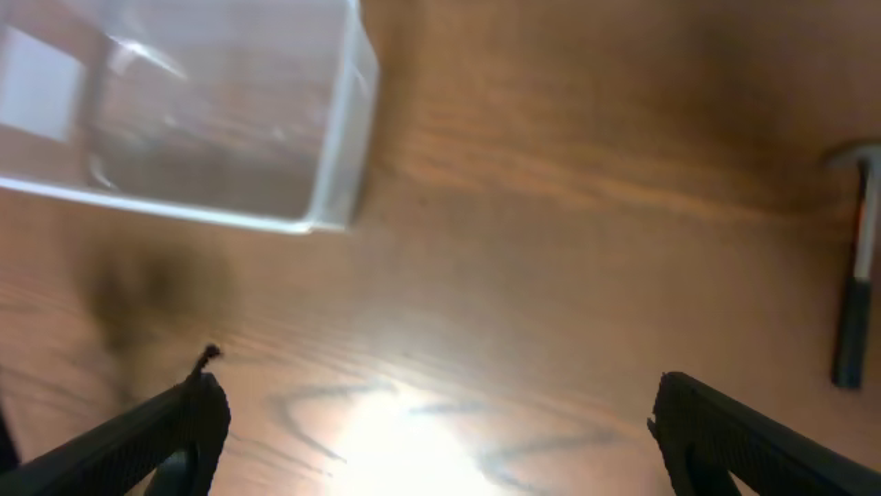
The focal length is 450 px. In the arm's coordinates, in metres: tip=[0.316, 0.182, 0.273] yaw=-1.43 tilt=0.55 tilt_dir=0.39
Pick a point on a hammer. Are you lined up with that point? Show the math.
Hammer: pixel (861, 153)
Going straight down, the gripper lands at: (489, 321)
Offset right in the picture ≈ 0.284 m
Offset up in the picture ≈ 0.131 m
Picture right, in the arm's axes = (cos(yaw), sin(yaw)) = (cos(-1.43), sin(-1.43)) = (0.140, -0.990)
Picture up, in the arm's axes = (-sin(yaw), cos(yaw)) = (0.990, 0.140)
Move = offset right * picture right + offset up * picture up = 0.284 * (0.140, -0.990) + 0.131 * (0.990, 0.140) = (0.169, -0.263) m
Goal = tip + move = (0.316, 0.182) + (0.169, -0.263) = (0.485, -0.081) m
Distance to move = sqrt(0.169^2 + (-0.263)^2) = 0.313 m
Lined up (within 0.02 m)? 0.313 >= 0.02, so no
